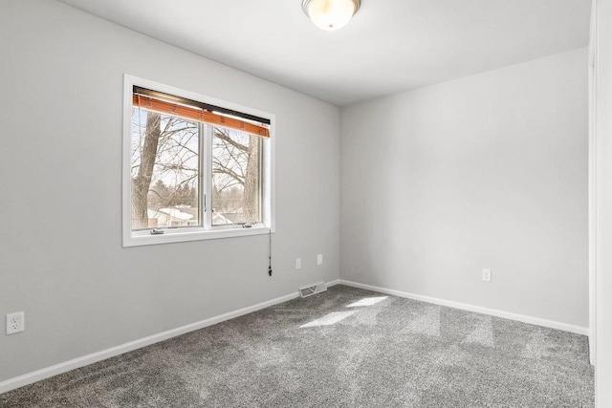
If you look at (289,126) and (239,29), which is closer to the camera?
(239,29)

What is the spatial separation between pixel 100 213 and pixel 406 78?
303 centimetres

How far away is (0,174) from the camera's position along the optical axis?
6.51ft

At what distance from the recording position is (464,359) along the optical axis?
238 cm

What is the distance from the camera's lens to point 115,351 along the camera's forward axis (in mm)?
2453

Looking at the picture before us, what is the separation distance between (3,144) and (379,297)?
3.50 m

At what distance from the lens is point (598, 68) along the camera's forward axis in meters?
1.55

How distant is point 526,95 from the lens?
311 cm

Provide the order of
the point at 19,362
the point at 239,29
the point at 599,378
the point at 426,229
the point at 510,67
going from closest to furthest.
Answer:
the point at 599,378
the point at 19,362
the point at 239,29
the point at 510,67
the point at 426,229

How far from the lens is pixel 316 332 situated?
9.40 feet

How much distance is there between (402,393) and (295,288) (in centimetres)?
206

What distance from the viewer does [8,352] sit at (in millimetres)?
2018

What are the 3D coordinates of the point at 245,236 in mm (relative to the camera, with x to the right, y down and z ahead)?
(-597, 320, 3400)

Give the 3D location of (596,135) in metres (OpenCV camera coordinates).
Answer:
(1.55, -0.37, 1.85)

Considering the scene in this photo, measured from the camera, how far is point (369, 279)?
4.28 metres

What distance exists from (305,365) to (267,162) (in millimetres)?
2072

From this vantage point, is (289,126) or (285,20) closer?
(285,20)

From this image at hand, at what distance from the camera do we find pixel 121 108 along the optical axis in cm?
251

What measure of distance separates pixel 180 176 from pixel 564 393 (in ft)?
10.0

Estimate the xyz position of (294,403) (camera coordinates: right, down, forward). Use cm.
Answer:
(-6, 109, 188)

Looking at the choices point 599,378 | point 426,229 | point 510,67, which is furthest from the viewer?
point 426,229

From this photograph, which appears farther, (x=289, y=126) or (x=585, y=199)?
(x=289, y=126)

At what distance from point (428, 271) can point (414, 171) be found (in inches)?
43.8
